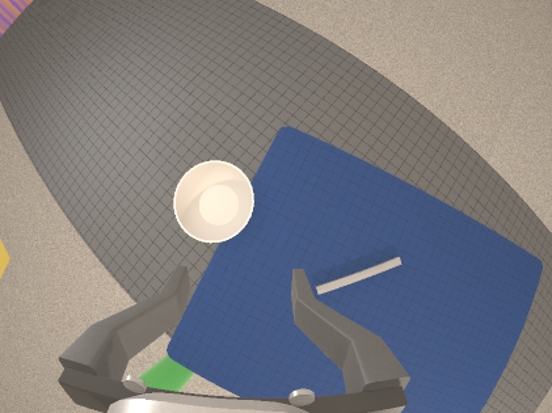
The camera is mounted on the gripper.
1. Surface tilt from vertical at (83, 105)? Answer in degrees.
90
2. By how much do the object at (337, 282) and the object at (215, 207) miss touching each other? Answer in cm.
14.2
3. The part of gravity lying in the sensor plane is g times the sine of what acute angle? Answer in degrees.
9
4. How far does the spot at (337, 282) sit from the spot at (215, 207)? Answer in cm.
22.4
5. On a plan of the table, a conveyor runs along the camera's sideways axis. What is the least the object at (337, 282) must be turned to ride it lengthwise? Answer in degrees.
17
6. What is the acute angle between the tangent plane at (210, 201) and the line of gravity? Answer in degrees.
89
